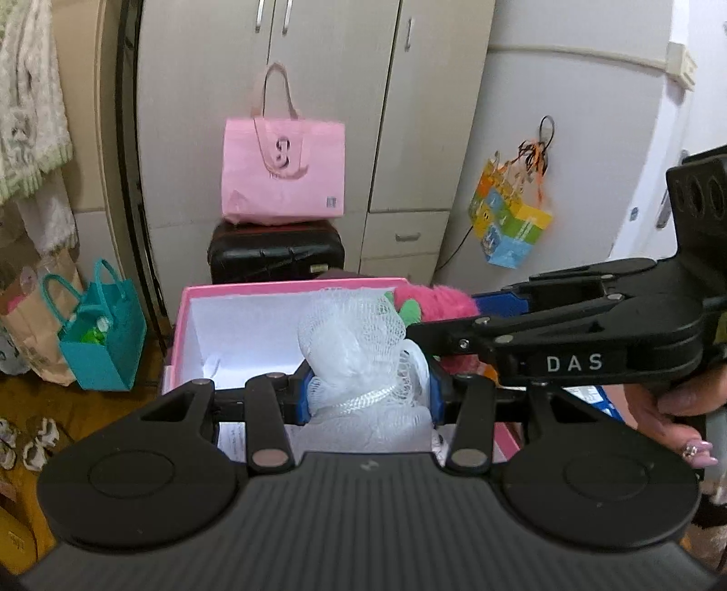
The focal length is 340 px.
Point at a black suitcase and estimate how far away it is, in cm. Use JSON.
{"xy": [246, 253], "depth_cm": 78.3}
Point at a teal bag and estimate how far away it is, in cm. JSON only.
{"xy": [102, 358], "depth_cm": 64.5}
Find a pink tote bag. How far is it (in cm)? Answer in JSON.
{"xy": [281, 167], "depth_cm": 78.9}
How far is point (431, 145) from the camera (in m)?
1.040
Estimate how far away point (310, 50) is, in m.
0.730
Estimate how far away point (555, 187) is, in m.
0.775
